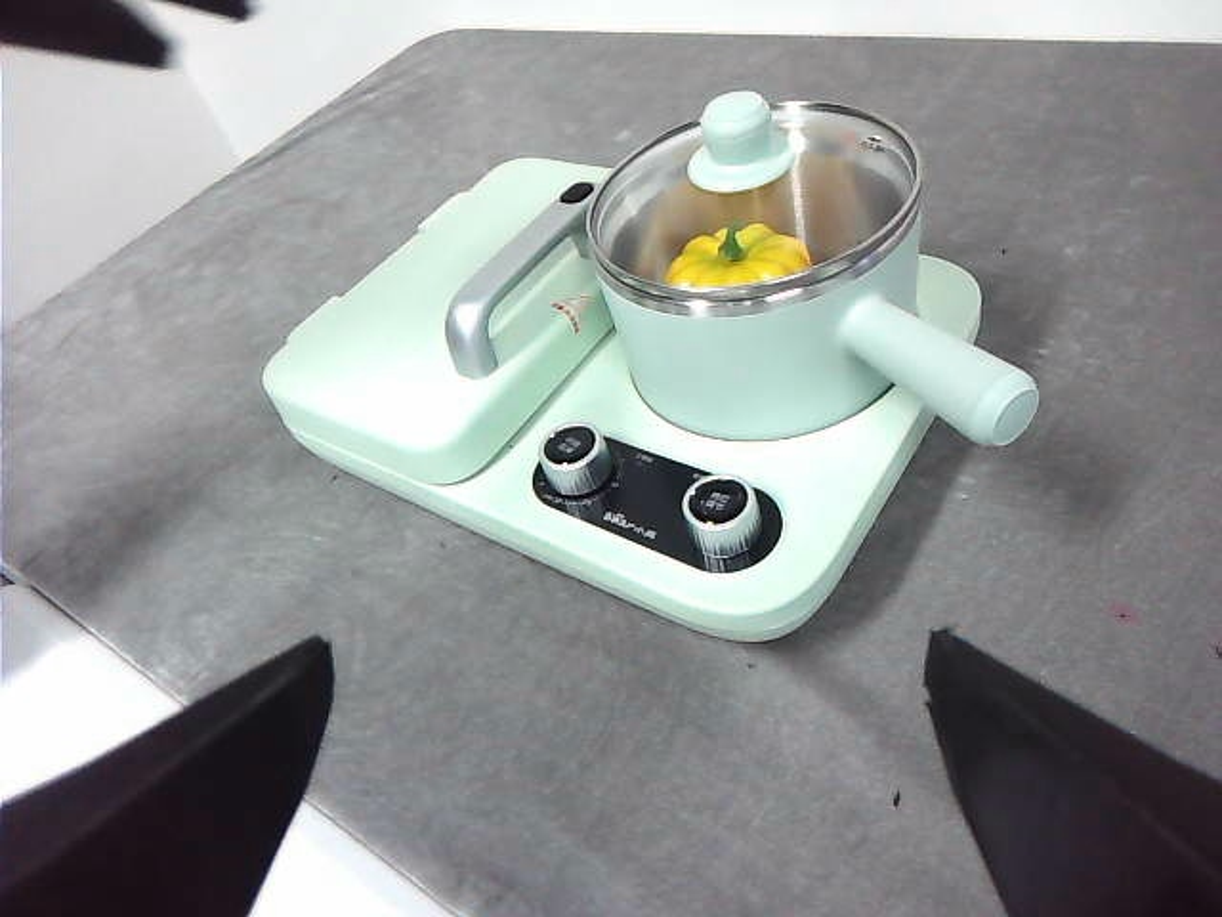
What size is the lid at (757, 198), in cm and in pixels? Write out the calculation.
Real span: about 15.5 cm
Edge pixels: (592, 251), (914, 148)
Apparent span = sqrt((914 - 592)^2 + (251 - 148)^2) = 338 px
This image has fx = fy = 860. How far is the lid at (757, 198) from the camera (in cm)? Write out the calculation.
Depth = focal length * real span / apparent span = 860 * 15.5 / 338 = 39.4 cm
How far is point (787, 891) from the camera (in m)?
0.33
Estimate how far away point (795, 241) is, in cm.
43.7
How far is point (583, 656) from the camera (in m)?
0.43
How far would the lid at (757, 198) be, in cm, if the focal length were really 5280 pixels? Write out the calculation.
Depth = focal length * real span / apparent span = 5280 * 15.5 / 338 = 242.1 cm
